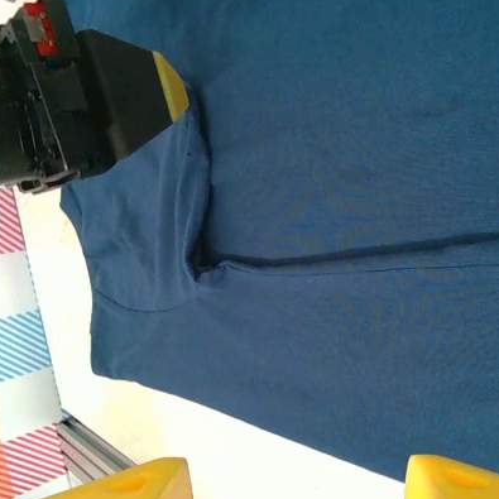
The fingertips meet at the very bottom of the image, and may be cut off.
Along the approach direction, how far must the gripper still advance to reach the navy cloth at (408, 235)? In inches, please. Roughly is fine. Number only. 5
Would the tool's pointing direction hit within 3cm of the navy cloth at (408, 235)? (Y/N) N
